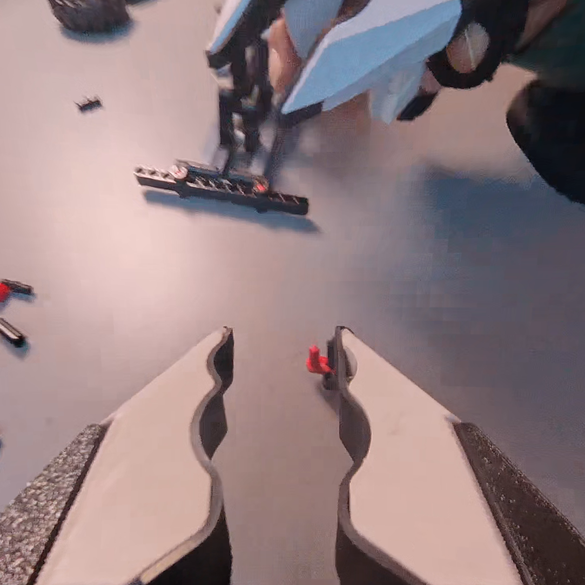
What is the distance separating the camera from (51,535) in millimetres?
64

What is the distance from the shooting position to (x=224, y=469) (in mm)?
174

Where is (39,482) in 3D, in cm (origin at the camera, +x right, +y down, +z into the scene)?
(-4.7, 3.5, 7.5)

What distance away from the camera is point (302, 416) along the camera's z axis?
0.19m

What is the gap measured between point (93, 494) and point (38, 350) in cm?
16.0

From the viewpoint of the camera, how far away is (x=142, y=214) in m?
0.27

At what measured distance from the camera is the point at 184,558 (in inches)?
2.36

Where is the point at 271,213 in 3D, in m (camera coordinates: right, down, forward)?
(-0.013, -0.043, 0.273)

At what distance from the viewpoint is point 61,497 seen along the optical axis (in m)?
0.07

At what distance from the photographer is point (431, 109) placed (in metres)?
0.34

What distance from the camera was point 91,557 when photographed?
0.197 feet

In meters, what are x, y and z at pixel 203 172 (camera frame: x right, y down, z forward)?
(-0.051, -0.065, 0.269)

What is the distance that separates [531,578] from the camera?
57mm
